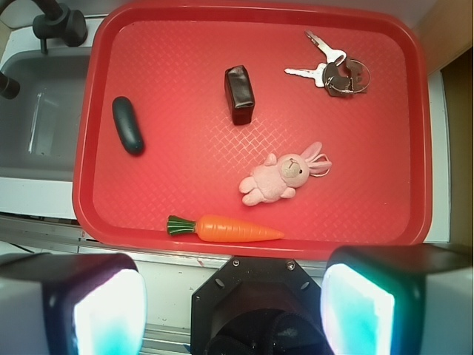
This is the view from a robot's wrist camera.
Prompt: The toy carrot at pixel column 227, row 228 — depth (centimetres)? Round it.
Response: 25 cm.

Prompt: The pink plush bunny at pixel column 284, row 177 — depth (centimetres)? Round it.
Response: 25 cm.

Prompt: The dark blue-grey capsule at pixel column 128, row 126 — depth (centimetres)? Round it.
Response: 27 cm.

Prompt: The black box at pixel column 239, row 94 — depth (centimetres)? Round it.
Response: 25 cm.

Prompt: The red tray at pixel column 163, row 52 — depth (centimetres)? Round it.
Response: 30 cm.

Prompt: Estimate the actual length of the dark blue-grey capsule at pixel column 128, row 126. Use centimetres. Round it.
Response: 7 cm, roughly.

